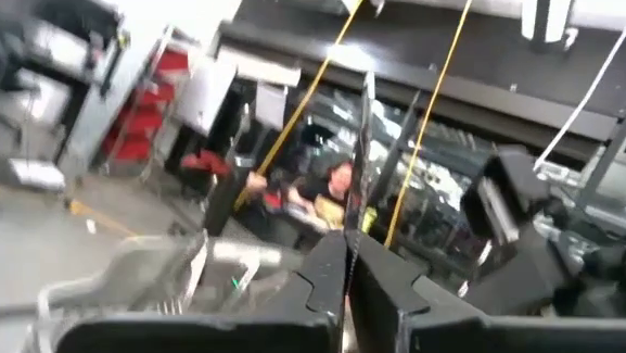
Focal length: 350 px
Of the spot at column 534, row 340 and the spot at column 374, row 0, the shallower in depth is the spot at column 534, row 340.
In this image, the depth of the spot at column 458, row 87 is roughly 3.34 m.
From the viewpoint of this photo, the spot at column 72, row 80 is 2.58 m away.
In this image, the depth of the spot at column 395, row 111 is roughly 3.63 m.
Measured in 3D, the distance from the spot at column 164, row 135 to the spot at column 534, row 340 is 4.48 m.
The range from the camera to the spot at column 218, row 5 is 4.27 m.
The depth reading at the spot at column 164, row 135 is 4.12 m.
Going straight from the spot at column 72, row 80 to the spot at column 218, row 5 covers 2.27 m.
